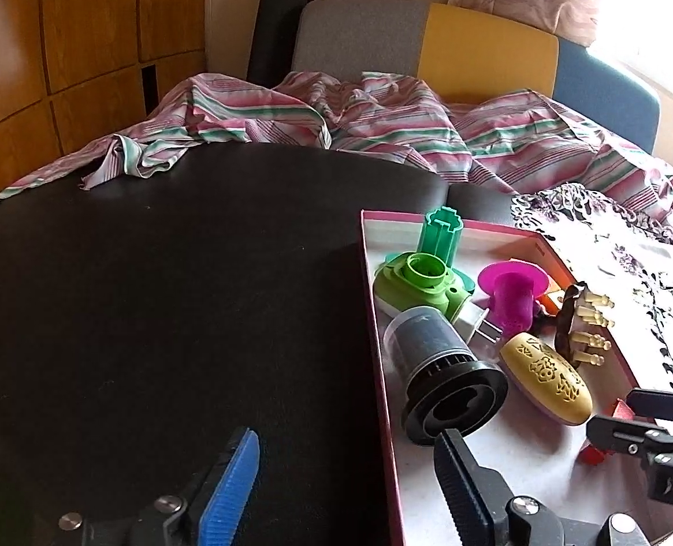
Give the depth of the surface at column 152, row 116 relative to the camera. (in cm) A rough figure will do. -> about 69 centimeters
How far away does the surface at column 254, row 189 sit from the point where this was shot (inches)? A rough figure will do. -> about 17 inches
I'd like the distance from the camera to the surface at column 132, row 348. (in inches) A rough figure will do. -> about 9 inches
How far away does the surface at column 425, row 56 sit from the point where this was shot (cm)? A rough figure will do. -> about 84 centimeters
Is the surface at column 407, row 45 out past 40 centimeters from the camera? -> yes
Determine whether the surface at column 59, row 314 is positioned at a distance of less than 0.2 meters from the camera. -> no
